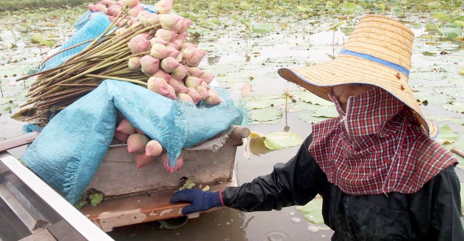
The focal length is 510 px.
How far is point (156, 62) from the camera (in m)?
1.812
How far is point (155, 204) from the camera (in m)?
1.777
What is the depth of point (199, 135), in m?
1.705
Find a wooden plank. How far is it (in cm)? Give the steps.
Position in the image: (138, 209)
Opposite edges: (85, 216), (236, 184)
Span in the image = √((236 − 85)² + (216 − 184)²) = 154 px
Real span ≈ 52.5 cm
Distance from the camera = focal length × real span / span in the image = 510 × 52.5 / 154 = 173.9 cm
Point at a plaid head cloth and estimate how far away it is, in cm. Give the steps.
Position in the image: (376, 146)
Opposite edges: (313, 132), (456, 162)
Span in the image = √((456 − 313)² + (162 − 132)²) = 146 px
Real span ≈ 38.7 cm
Distance from the camera = focal length × real span / span in the image = 510 × 38.7 / 146 = 135.2 cm
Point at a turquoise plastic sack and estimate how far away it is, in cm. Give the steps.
Position in the image: (98, 128)
Opposite edges: (22, 157), (241, 107)
Span in the image = √((241 − 22)² + (157 − 107)²) = 225 px
Real span ≈ 74.5 cm
Distance from the camera = focal length × real span / span in the image = 510 × 74.5 / 225 = 168.9 cm
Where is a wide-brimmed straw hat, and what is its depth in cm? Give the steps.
Position in the image: (367, 63)
Opposite edges: (278, 70), (409, 63)
Span in the image = √((409 − 278)² + (70 − 63)²) = 131 px
Real span ≈ 34.8 cm
Distance from the camera = focal length × real span / span in the image = 510 × 34.8 / 131 = 135.5 cm
